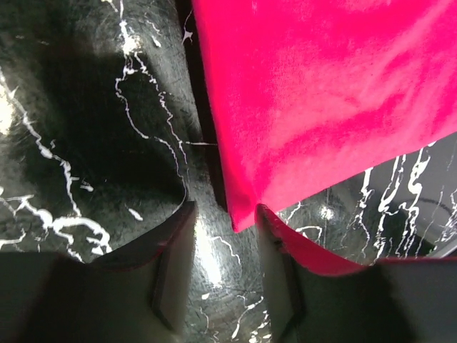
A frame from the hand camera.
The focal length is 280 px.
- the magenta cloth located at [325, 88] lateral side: Right
